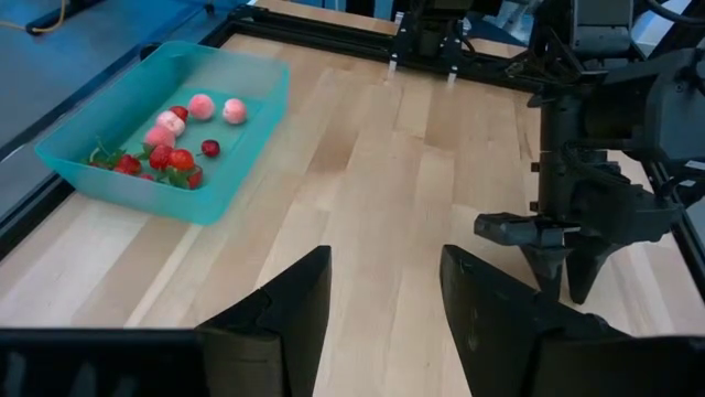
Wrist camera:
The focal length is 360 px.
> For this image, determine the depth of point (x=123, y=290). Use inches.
Approximately 13.1 inches.
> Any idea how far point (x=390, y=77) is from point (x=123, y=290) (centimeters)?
roughly 49.4 centimeters
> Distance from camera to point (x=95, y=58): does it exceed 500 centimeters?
no
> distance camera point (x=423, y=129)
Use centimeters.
Roughly 53.1 centimeters from the viewpoint.
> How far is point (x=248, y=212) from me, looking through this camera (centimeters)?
40.5 centimeters or so.
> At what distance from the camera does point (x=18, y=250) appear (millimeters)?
348 millimeters from the camera.
